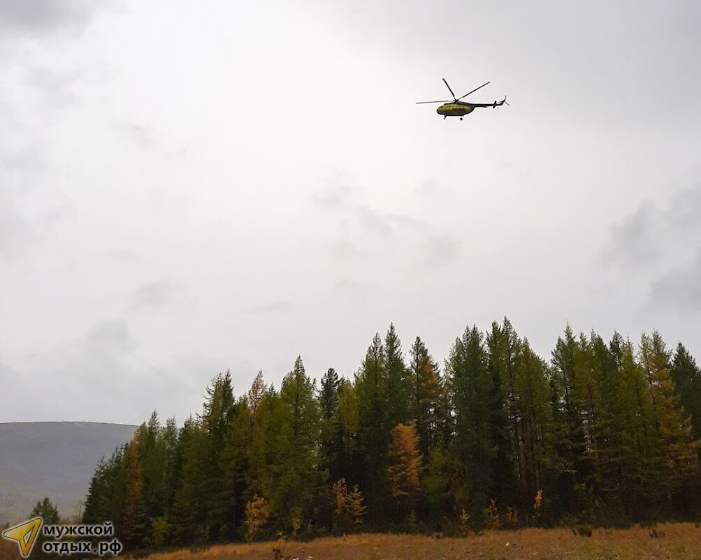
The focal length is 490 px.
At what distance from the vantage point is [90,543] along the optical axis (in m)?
41.1

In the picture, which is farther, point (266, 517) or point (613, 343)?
point (613, 343)

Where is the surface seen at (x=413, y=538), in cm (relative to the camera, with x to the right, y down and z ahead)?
(441, 1814, 3447)

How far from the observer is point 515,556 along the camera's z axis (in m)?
25.0

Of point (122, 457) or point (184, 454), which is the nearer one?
point (184, 454)

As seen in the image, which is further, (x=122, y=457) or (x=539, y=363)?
(x=122, y=457)

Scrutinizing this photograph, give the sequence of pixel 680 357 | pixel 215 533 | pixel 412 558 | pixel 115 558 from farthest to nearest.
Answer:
1. pixel 680 357
2. pixel 215 533
3. pixel 115 558
4. pixel 412 558

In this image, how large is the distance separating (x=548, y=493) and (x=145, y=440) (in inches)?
1797

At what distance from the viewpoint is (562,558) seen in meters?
23.4

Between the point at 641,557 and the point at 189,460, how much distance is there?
3766 cm

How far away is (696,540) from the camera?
26.9m

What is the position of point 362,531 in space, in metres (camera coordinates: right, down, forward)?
(0.94, 20.01, 39.06)

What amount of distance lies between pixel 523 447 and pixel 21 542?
38.4 metres

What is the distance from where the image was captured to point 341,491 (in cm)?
4306

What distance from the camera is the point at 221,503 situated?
44531mm

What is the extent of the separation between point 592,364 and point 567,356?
2.18 meters

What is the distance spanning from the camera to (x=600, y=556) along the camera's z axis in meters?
23.0

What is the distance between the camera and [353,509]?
4172 centimetres

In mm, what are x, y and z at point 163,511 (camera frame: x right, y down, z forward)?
(-18504, 22974, 48781)

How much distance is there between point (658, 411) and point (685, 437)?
10.4 ft

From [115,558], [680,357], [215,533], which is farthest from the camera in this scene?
[680,357]

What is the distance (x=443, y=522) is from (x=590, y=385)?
56.0 ft

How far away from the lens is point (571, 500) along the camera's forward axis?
40031mm
